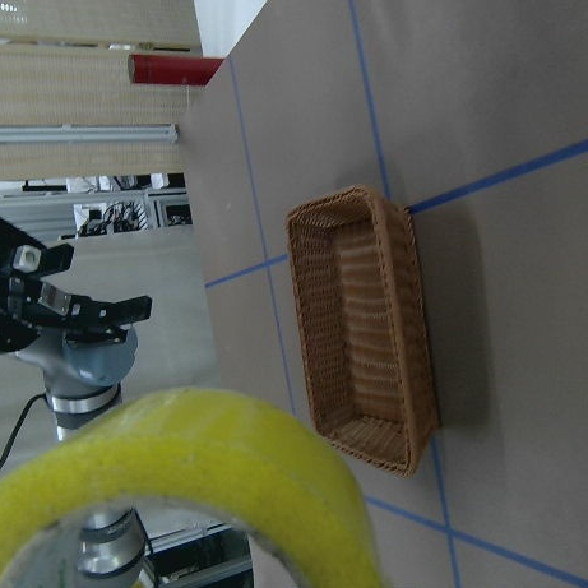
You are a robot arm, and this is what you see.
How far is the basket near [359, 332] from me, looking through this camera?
The basket near [359, 332] sits about 32.9 in away.
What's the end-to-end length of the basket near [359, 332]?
Best guess, 13.5 in.
